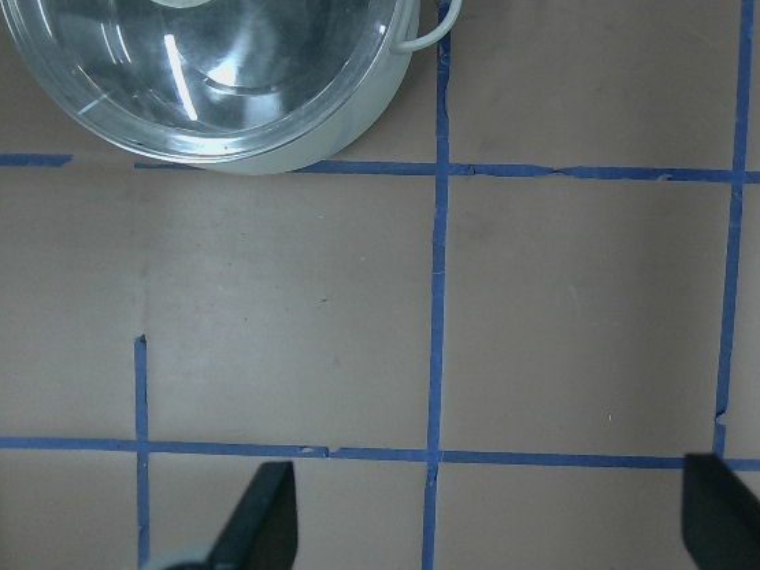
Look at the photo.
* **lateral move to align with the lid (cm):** left 17
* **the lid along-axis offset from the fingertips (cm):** 28
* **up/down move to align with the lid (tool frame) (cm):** up 16
